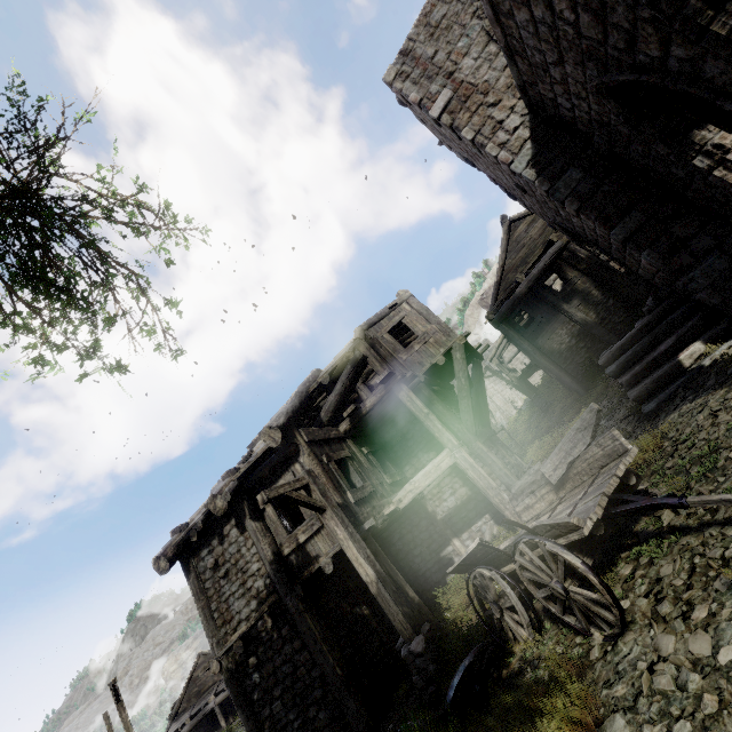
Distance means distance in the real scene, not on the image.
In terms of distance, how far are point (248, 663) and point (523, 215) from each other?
71.0 ft

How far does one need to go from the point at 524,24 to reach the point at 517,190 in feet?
21.9

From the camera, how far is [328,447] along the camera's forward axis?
10367 mm

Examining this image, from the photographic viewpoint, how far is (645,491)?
16.8 ft

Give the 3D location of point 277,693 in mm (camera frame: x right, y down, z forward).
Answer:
(-2038, 7533, 8414)

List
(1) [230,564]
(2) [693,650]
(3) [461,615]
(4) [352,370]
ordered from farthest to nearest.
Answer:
(4) [352,370]
(1) [230,564]
(3) [461,615]
(2) [693,650]

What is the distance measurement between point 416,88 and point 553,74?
5028mm

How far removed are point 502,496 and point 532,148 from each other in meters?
8.59

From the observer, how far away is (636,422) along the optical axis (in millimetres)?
8266

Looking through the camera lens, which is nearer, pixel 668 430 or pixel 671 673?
pixel 671 673

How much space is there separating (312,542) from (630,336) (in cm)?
969

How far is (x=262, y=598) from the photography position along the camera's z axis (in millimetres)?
9000

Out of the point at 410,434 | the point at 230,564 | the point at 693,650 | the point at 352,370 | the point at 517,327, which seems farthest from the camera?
the point at 517,327

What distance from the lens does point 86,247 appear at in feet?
7.15

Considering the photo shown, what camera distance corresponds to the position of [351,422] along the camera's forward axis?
37.5ft

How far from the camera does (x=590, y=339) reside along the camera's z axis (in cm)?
1784

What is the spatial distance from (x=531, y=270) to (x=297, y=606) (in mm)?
16528

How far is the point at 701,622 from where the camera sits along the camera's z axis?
3.05m

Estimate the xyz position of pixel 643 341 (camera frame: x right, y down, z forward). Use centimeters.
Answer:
(687, -61, 907)

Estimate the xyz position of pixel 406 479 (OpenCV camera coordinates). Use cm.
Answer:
(140, 392, 1262)

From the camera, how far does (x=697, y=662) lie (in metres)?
2.82

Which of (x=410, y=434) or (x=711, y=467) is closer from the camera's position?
(x=711, y=467)
